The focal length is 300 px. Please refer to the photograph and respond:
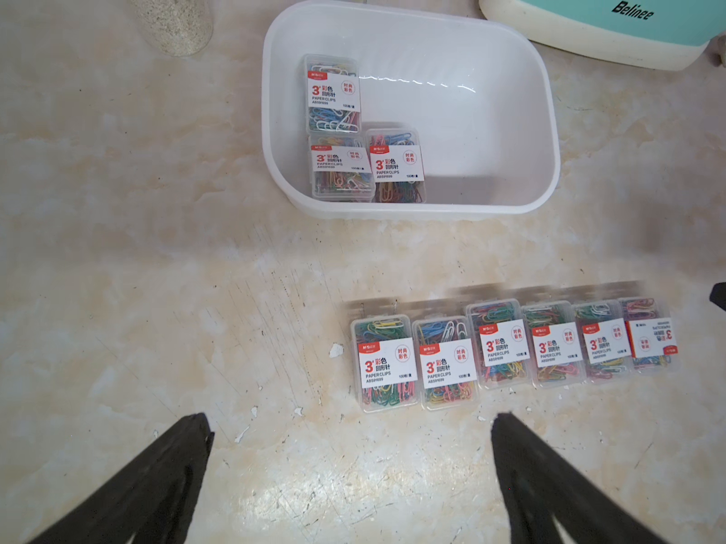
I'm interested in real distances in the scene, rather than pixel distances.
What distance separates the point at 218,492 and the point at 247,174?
245 millimetres

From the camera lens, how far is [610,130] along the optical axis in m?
0.35

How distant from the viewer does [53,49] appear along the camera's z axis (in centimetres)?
24.1

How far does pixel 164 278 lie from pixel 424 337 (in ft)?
0.72

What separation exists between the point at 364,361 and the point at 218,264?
0.14m

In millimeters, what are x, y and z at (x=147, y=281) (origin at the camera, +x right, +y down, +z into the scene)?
(-177, 7, 238)

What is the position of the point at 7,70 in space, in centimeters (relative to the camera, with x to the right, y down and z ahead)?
(-30.0, -15.8, 23.1)

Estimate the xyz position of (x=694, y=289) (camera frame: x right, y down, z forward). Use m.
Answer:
(0.352, 0.018, 0.351)

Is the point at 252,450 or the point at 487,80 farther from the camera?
the point at 487,80

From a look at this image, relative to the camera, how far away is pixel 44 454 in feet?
0.69

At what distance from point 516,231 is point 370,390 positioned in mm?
207

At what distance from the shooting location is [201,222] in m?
0.25

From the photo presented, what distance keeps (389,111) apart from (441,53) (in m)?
0.07

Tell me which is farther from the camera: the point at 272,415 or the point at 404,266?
the point at 404,266

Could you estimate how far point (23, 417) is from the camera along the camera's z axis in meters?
0.21

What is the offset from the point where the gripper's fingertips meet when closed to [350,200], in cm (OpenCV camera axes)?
(-0.4, -10.0, 14.0)

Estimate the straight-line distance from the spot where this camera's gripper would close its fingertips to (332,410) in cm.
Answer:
17.5

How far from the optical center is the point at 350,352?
0.27 meters

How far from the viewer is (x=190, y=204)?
0.827 ft

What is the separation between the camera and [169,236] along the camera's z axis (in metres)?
0.25

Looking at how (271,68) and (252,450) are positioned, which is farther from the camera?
(252,450)

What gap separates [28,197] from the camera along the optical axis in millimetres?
225

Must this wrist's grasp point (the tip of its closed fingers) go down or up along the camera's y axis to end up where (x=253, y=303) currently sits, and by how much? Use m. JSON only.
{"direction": "up", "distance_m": 0.023}

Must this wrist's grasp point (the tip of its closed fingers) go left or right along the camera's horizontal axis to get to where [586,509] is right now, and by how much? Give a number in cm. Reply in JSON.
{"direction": "right", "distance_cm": 4.9}

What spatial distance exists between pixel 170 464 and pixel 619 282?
1.330 feet

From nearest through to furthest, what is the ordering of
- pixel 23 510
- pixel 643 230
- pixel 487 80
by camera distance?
pixel 23 510 < pixel 487 80 < pixel 643 230

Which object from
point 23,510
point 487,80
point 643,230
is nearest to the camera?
point 23,510
